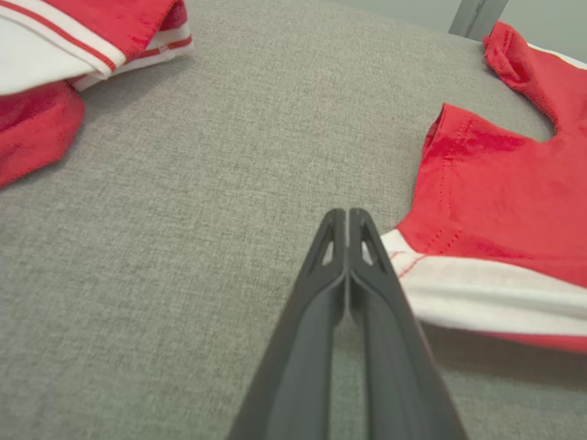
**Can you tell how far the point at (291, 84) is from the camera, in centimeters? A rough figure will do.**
21 centimeters

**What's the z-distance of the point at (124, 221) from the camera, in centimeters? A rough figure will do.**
14 centimeters

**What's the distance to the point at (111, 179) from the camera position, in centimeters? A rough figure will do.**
15 centimeters

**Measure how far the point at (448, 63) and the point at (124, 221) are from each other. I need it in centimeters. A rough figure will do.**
25 centimeters

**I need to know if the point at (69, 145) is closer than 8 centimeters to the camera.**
No

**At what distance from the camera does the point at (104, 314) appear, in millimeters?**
124 millimeters

